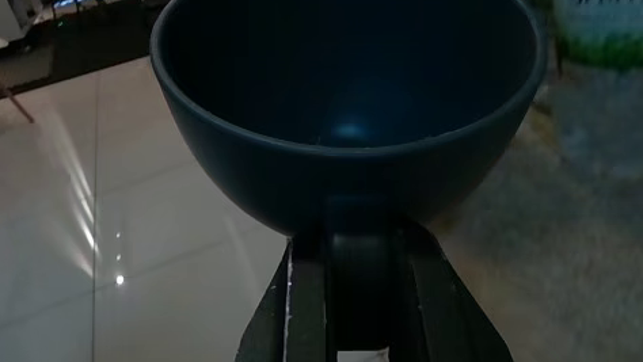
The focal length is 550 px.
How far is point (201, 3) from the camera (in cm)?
13.7
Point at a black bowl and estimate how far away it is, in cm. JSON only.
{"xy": [353, 73], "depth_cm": 17.2}
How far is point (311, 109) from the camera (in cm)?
17.4
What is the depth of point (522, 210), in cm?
24.6
